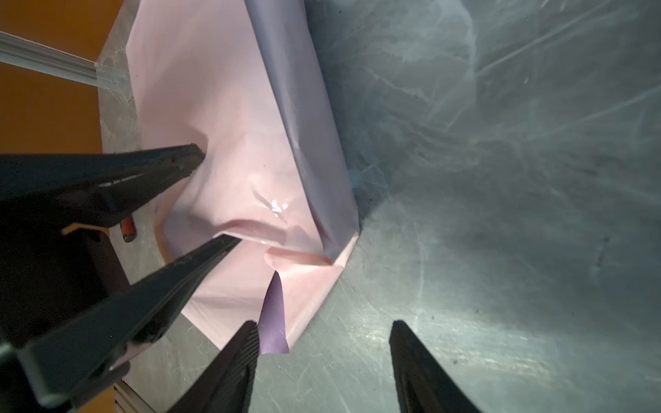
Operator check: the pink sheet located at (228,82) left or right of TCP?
left

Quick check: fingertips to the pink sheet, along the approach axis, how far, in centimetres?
6.3

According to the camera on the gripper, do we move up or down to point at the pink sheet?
up

